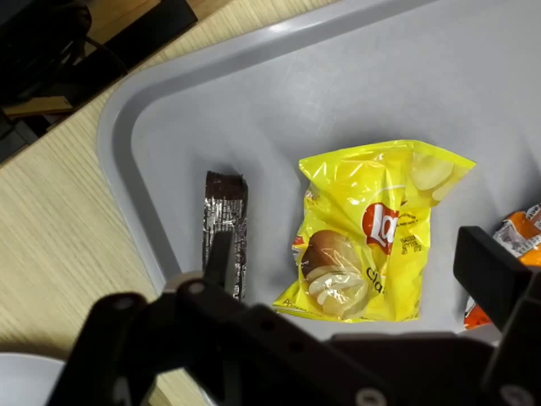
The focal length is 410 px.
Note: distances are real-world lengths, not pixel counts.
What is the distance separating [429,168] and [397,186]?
0.033m

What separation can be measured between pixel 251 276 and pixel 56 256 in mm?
153

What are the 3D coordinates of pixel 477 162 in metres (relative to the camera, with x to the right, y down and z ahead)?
(0.162, -0.032, 0.323)

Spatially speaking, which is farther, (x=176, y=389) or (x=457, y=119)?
(x=176, y=389)

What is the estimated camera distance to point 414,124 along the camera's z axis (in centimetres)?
31.3

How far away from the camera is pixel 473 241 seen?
147 mm

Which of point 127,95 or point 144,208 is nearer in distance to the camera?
point 127,95

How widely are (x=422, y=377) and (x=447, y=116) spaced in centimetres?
27.3

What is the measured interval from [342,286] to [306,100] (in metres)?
0.137

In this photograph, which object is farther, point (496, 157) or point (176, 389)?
point (176, 389)

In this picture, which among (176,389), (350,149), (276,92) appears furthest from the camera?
(176,389)

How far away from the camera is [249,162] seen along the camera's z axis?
31.1 cm

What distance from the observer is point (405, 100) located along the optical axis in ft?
1.011

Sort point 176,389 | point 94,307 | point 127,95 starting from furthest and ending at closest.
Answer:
point 176,389
point 127,95
point 94,307

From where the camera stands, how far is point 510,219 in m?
0.330

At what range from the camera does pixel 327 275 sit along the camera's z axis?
0.295 m

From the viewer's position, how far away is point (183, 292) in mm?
110

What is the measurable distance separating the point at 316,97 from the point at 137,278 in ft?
0.653

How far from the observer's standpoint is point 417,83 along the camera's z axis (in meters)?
0.306

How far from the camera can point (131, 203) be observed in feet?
0.971

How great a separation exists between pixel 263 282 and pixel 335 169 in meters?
0.124

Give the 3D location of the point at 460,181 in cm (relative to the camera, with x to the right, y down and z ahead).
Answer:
(15.0, -1.7, 32.6)

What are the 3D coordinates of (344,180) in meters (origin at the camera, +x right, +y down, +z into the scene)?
(0.047, -0.014, 0.260)
